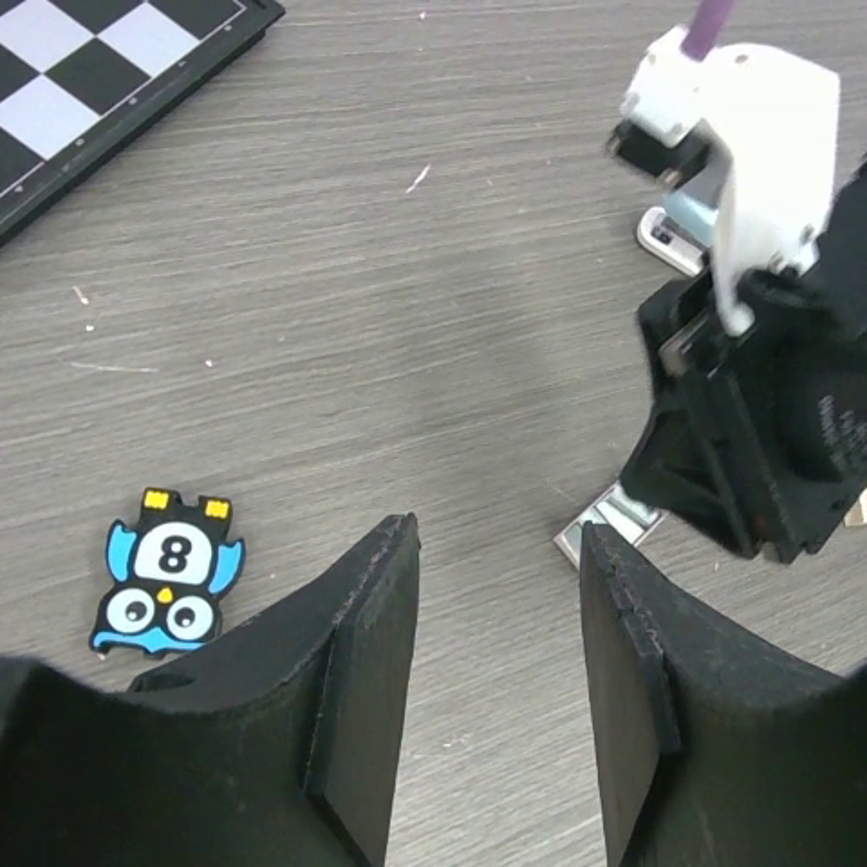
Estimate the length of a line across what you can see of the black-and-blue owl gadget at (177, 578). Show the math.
Actual size ≈ 4.9 cm
Edges: (108, 566), (230, 588)
Size in pixels = √((230 − 108)² + (588 − 566)²) = 124 px
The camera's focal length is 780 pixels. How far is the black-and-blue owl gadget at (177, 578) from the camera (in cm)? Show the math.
Depth = focal length × actual size ÷ size in pixels = 780 × 4.9 ÷ 124 = 30.8 cm
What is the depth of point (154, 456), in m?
0.352
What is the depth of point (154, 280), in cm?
37.9
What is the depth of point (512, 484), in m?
0.396
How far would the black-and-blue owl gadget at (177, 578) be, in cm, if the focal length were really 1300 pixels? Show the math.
Depth = focal length × actual size ÷ size in pixels = 1300 × 4.9 ÷ 124 = 51.4 cm
